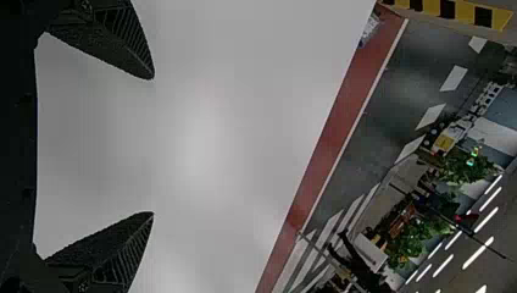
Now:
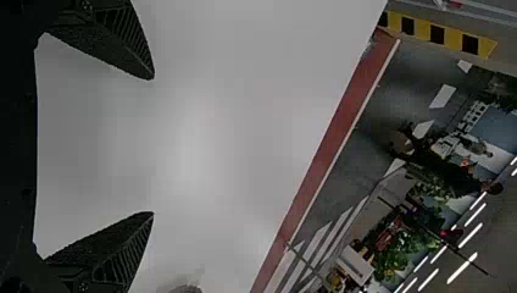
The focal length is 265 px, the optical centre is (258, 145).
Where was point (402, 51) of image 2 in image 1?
[411, 32]
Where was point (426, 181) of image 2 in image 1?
[438, 166]
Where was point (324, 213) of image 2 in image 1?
[336, 200]
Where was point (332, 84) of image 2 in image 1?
[338, 47]
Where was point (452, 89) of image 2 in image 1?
[464, 70]
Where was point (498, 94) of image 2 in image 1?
[512, 74]
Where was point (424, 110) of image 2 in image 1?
[435, 93]
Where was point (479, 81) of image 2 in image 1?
[493, 61]
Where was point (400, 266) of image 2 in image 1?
[414, 253]
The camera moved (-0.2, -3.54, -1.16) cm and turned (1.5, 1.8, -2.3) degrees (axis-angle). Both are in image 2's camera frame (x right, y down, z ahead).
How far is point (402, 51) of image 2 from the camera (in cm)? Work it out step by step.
In image 1: (411, 32)
Lens distortion: small
With the camera's turn undone = (411, 32) rotated by (-1.5, -1.8, 2.3) degrees = (403, 48)
Shift in y = 48 - 51 = -3 px, too small to triangulate
Depth by eye ≈ 281.1 cm
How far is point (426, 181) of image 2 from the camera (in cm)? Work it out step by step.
In image 1: (438, 166)
Lens distortion: small
With the camera's turn undone = (438, 166) rotated by (-1.5, -1.8, 2.3) degrees = (425, 179)
Shift in y = 179 - 181 = -2 px, too small to triangulate
Depth by eye ≈ 764.7 cm
